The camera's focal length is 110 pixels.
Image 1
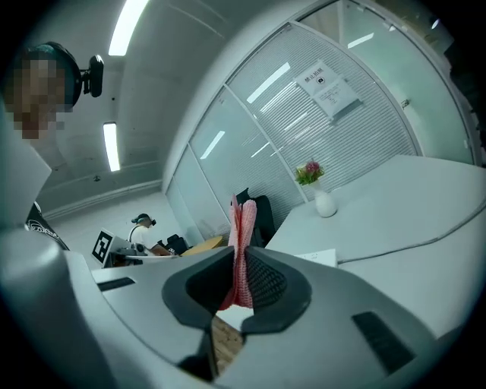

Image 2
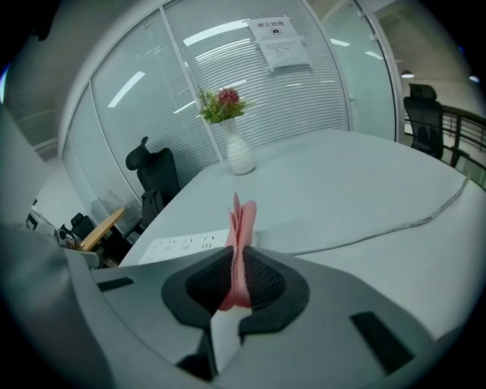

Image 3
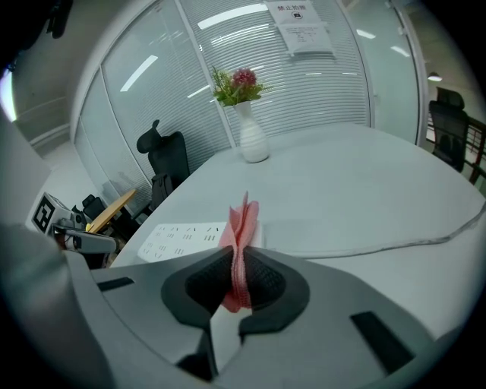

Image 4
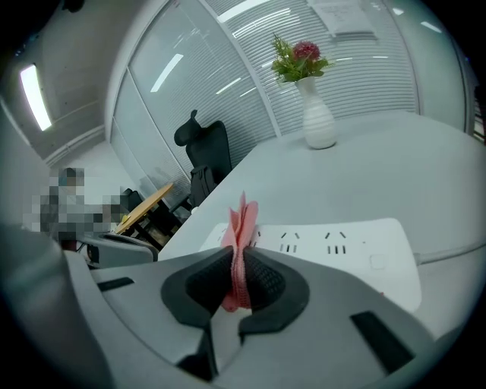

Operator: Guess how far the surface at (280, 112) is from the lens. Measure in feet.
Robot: ~2.0 feet
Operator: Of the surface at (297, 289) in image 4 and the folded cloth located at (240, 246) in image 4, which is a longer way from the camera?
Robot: the folded cloth located at (240, 246) in image 4
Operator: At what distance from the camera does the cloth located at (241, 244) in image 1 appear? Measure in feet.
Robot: ~0.3 feet
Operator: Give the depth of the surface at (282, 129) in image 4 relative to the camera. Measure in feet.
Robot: ~2.2 feet
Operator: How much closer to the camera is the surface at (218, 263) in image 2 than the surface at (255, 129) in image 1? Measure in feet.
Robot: 3.4 feet
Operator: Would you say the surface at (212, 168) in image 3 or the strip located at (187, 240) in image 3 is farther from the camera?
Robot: the surface at (212, 168) in image 3
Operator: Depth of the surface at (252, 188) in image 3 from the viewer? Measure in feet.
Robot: ~0.9 feet
